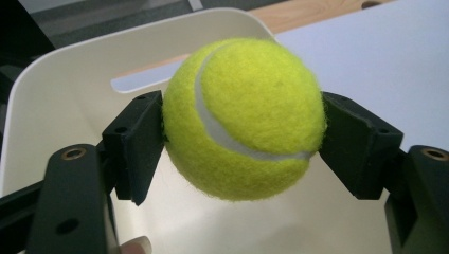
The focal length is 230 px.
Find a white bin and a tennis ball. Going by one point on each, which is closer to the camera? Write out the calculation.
White bin: at (312, 220), depth: about 24.0 cm
Tennis ball: at (244, 111), depth: about 8.3 cm
Depths: 8.3 < 24.0
Closer: tennis ball
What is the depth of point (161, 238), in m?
0.238
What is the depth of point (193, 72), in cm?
9.2
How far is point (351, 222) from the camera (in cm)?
24.0
